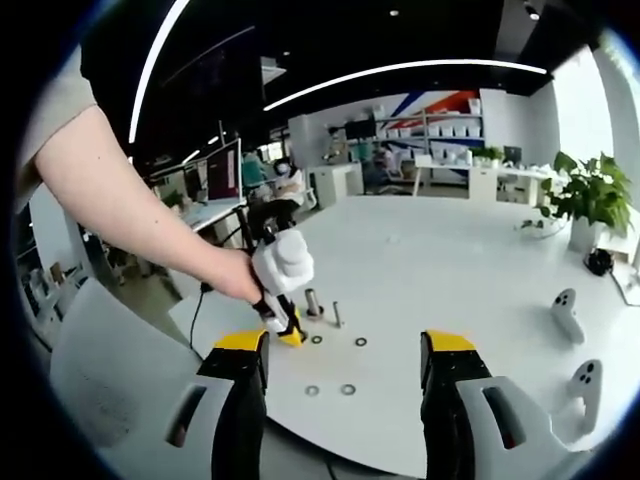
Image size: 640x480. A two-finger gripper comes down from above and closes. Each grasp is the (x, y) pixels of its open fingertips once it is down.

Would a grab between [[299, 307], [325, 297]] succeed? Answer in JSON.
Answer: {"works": true}

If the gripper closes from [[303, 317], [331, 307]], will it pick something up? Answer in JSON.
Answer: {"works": false, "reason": "misses"}

